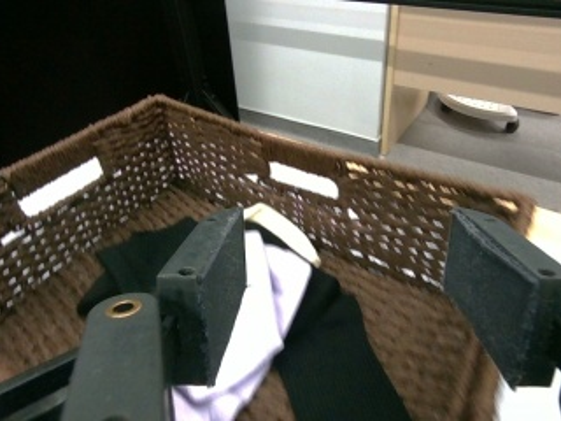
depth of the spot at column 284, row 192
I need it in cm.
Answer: 38.1 cm.
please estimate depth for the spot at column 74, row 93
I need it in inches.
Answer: 56.7 in.
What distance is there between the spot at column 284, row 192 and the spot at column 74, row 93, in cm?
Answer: 135.8 cm.
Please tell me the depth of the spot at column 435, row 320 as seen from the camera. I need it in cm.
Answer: 30.7 cm.
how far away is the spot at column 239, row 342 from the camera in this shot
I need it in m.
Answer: 0.293 m.
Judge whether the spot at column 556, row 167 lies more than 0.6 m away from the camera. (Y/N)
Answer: Y.
